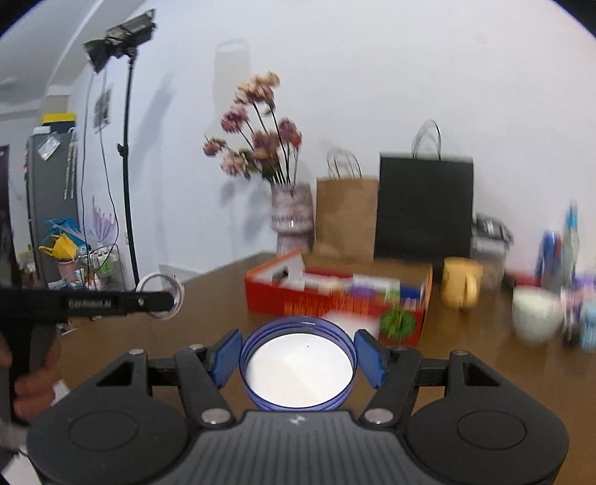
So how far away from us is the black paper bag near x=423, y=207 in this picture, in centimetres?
The camera is 63.1 centimetres from the black paper bag near x=423, y=207.
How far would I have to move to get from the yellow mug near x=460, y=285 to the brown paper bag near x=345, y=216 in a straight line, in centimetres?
38.9 centimetres
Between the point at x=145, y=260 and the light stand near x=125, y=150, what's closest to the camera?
The light stand near x=125, y=150, it seems.
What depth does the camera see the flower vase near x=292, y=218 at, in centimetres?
About 81.6 centimetres from the camera.
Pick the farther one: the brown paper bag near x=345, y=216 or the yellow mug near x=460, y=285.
The brown paper bag, I'd say.
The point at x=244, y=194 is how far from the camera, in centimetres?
102.5 centimetres or so.
